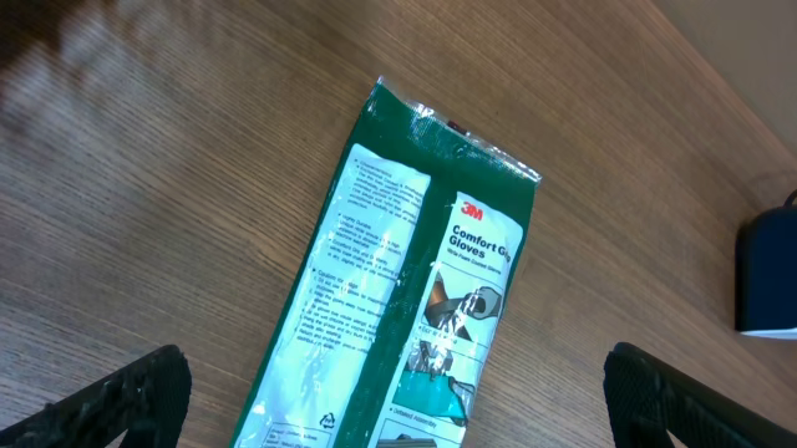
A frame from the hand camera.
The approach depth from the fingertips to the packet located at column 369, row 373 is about 9cm.
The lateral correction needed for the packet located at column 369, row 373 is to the left.
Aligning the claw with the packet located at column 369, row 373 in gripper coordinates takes 2cm left and 10cm down.
